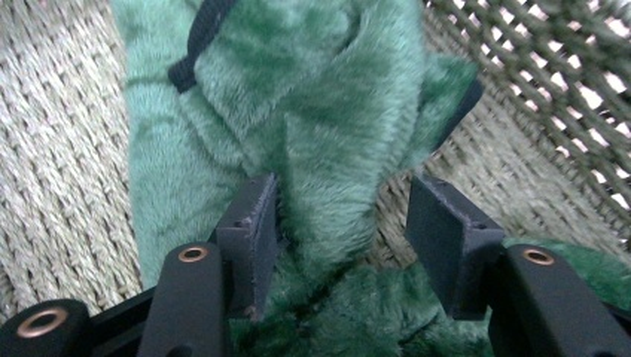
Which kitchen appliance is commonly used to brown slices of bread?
A toaster
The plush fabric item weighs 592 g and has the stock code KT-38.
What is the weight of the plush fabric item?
592 g
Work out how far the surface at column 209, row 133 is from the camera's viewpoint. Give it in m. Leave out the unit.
0.115
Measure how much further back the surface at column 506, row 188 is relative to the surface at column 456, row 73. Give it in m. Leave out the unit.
0.024
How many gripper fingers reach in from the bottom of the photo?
Two
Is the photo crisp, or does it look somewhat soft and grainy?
It looks somewhat soft and grainy.
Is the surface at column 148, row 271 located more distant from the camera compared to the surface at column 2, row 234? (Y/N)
N
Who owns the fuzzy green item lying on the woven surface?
The photo doesn't show who owns it.
